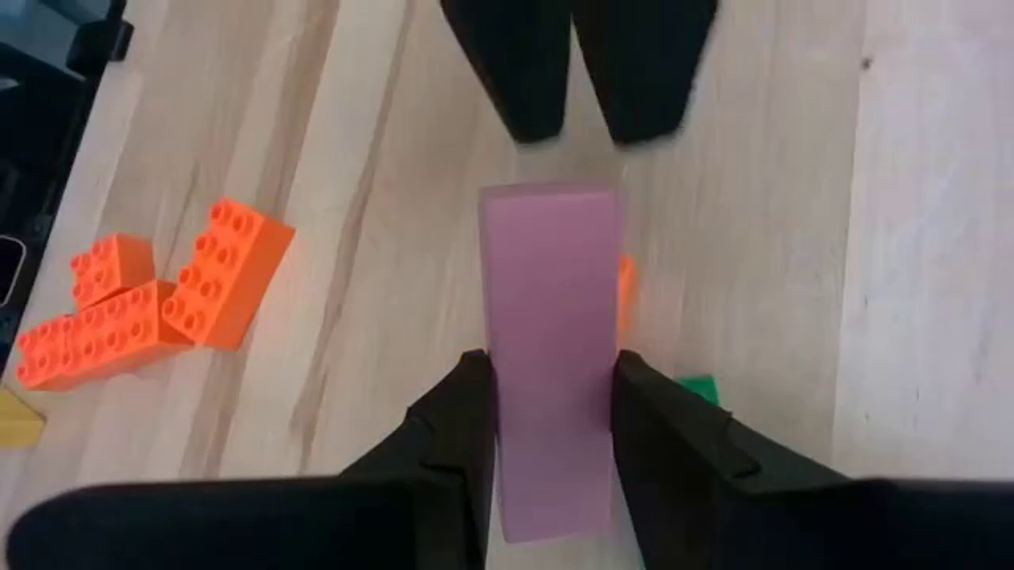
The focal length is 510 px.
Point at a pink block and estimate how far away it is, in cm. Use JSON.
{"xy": [547, 222], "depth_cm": 8.8}
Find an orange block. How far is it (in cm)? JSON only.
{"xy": [209, 309], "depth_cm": 22.5}
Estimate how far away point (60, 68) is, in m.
0.339
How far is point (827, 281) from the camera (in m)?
0.160
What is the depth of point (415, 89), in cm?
23.5
